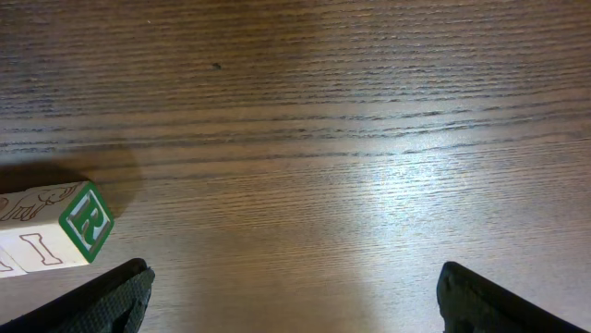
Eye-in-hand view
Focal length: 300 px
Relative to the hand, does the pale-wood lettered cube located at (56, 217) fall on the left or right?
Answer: Left
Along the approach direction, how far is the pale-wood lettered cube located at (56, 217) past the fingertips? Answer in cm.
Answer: 3.3 centimetres
